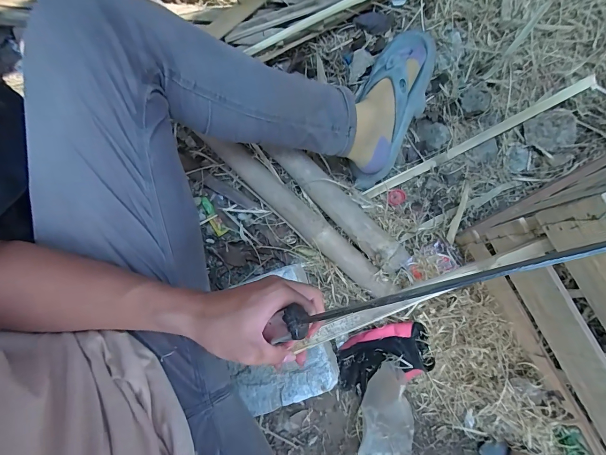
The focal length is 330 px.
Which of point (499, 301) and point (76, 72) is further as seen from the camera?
point (499, 301)

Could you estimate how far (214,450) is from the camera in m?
0.322

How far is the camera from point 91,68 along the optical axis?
0.343 meters

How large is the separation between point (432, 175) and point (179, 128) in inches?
19.88

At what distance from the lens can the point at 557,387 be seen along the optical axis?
49.0cm

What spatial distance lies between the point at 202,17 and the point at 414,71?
0.415 m

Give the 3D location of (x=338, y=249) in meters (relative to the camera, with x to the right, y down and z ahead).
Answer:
(0.065, 0.039, 0.580)

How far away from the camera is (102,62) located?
344 millimetres

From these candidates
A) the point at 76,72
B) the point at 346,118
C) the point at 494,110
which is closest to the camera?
the point at 76,72

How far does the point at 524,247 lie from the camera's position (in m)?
0.373

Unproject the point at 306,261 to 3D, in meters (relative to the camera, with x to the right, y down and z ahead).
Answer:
(0.008, 0.064, 0.609)

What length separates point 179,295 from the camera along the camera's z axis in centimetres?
31.1

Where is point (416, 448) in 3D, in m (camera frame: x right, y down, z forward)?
(0.197, 0.380, 0.545)

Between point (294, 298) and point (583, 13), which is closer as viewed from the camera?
point (294, 298)

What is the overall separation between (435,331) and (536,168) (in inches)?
14.55

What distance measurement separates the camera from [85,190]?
0.348 m

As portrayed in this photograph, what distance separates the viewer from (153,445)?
0.977 feet

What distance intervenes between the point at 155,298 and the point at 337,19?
0.637 metres

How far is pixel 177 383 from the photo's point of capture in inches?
13.53

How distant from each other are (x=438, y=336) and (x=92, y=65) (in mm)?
595

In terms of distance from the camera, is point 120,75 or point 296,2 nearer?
point 120,75

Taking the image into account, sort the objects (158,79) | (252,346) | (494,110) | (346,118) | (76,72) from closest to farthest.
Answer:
(252,346), (76,72), (158,79), (346,118), (494,110)

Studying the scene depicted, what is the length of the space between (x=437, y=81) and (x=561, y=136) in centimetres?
25.5
